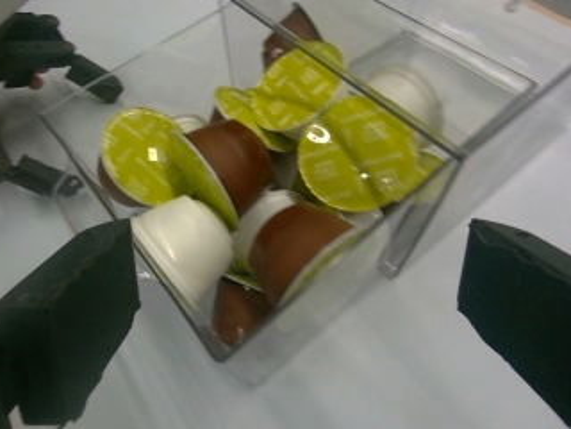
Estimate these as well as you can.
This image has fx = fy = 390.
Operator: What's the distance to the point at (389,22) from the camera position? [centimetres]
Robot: Estimated at 36.5 cm.
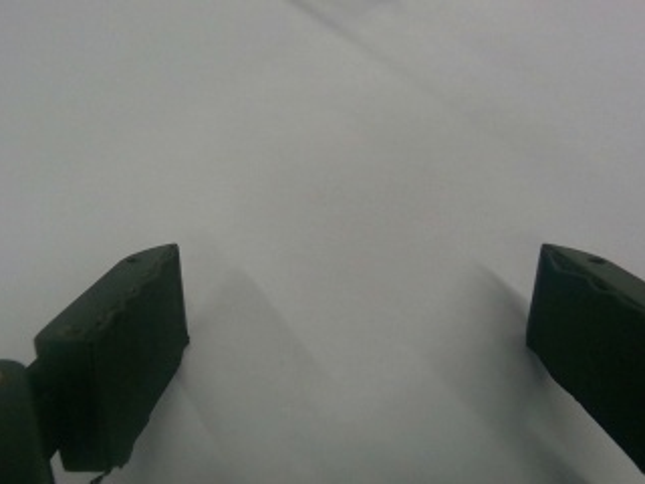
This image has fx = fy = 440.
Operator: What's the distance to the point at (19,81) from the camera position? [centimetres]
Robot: Estimated at 14.0 cm.
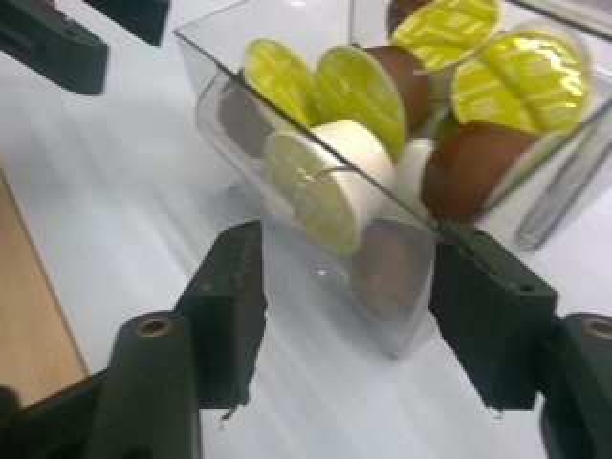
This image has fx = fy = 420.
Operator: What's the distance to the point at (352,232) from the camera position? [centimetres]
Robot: Estimated at 14.5 cm.
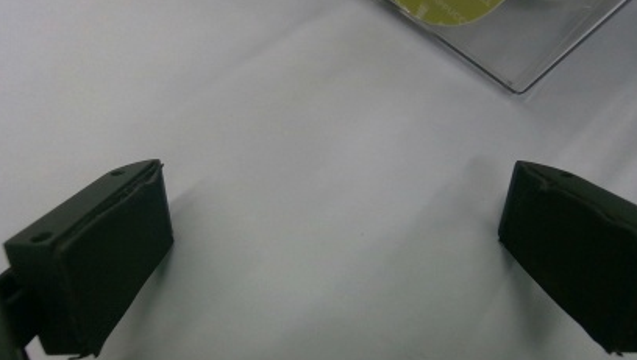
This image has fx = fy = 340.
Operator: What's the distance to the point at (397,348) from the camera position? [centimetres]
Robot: Estimated at 8.5 cm.
